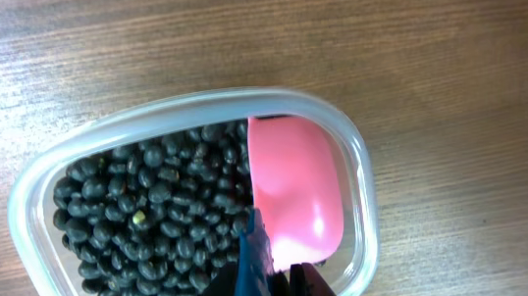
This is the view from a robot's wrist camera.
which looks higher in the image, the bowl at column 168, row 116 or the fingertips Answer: The bowl at column 168, row 116.
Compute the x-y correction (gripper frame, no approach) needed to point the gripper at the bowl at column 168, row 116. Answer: 4.1 centimeters left, then 3.5 centimeters up.
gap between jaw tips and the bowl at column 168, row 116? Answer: 7.4 centimeters.
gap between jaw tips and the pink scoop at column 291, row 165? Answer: 5.6 centimeters.
